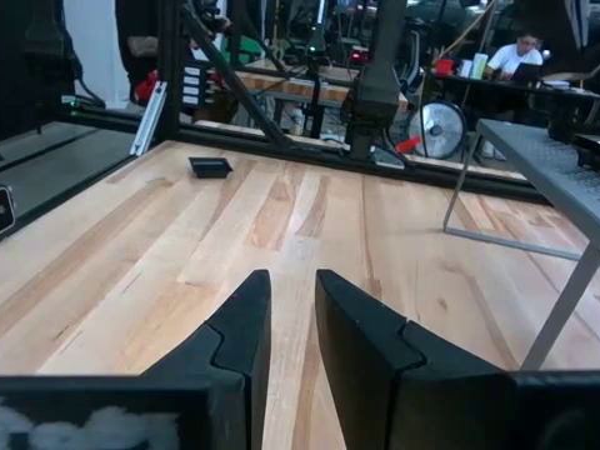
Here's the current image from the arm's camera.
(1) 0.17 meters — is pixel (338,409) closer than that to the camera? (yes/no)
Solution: Yes
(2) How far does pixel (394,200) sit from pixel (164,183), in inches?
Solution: Roughly 13.8 inches
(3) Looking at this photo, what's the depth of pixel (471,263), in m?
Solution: Roughly 0.507 meters
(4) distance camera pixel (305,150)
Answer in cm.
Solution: Roughly 75.7 centimeters
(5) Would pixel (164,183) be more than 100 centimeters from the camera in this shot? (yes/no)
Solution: No
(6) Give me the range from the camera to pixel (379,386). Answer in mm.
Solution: Roughly 67 millimeters
